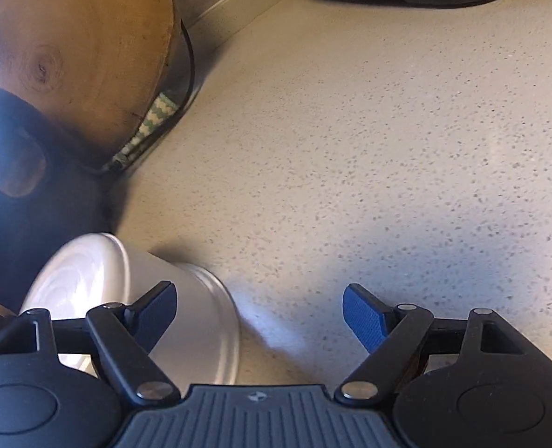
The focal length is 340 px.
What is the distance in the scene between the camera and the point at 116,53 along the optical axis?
0.339m

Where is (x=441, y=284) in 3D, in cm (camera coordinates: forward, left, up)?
(14.9, -7.8, -2.9)

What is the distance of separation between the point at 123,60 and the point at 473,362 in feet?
1.373

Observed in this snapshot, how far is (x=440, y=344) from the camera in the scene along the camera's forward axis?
8.2 centimetres

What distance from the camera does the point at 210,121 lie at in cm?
34.8

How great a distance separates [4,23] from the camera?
289mm

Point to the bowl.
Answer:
(195, 324)

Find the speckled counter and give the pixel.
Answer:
[393,124]

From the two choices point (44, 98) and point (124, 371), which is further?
point (44, 98)

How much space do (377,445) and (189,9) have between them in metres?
0.555

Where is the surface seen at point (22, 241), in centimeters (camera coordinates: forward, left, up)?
(21.0, 18.9, -1.6)

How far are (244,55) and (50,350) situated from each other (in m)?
0.431

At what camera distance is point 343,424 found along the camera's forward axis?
5.2cm

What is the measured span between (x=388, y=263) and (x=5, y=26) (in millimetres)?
503

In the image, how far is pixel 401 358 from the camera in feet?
0.229

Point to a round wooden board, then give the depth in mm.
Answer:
(66,31), 315 mm

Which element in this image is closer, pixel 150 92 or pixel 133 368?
pixel 133 368

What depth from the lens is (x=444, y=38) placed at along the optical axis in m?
0.244

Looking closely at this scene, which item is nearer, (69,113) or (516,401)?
(516,401)

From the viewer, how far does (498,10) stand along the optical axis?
0.230 meters
